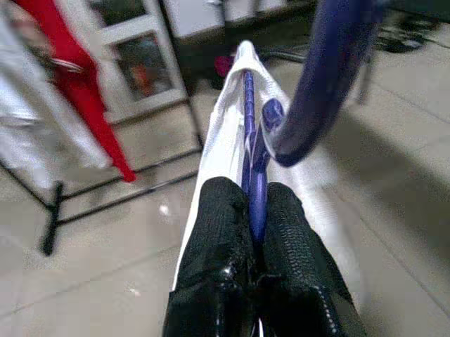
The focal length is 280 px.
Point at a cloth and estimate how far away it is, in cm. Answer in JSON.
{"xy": [35, 119], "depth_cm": 74.7}
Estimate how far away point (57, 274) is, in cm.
91.7
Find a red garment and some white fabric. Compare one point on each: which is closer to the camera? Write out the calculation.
Red garment: pixel (79, 87), depth ~ 76.2 cm
White fabric: pixel (226, 133), depth ~ 15.3 cm
Compare the depths: 15.3 < 76.2
Closer to the camera: white fabric
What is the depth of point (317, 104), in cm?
6.0
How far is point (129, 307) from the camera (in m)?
0.798
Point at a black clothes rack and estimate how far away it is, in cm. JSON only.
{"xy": [55, 222], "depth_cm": 103.9}
